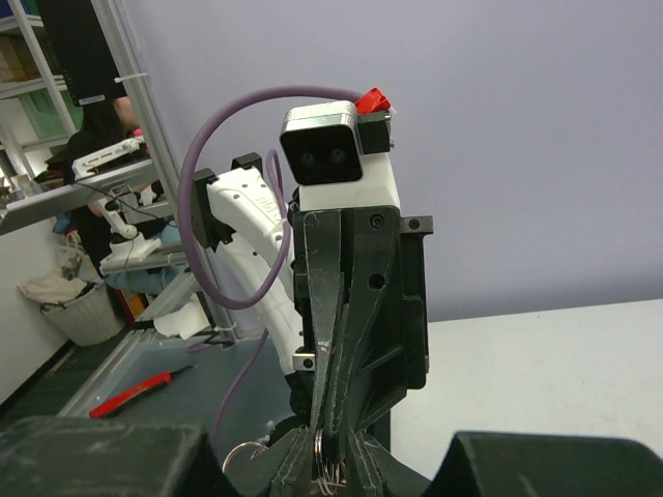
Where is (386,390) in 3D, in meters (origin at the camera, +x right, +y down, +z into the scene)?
(0.026, 0.067, 0.190)

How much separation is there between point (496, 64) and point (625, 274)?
1.493ft

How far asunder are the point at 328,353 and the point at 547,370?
51.7cm

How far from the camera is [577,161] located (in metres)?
0.66

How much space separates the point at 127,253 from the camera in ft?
3.47

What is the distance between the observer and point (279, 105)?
25.70 inches

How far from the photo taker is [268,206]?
45.4cm

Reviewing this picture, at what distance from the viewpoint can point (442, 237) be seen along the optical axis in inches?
29.43

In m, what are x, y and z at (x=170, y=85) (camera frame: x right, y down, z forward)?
(-0.258, -0.261, 0.655)

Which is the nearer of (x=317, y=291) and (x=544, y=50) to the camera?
(x=317, y=291)

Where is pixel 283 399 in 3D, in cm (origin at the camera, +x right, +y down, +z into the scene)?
(-7.3, 23.8, 63.5)

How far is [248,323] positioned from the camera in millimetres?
789

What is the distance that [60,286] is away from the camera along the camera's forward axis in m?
2.10

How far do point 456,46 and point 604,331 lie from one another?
0.48 meters

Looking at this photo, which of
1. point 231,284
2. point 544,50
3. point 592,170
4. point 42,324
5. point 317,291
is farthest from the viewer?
point 42,324

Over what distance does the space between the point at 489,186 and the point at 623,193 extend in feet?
0.72

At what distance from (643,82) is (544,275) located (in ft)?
1.14

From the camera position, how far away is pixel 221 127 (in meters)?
0.68

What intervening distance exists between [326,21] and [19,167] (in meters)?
2.38

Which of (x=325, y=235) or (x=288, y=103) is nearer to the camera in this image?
(x=325, y=235)

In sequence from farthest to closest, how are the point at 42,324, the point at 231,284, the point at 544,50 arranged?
the point at 42,324 → the point at 231,284 → the point at 544,50

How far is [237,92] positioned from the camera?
25.46 inches

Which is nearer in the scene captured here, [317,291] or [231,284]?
[317,291]
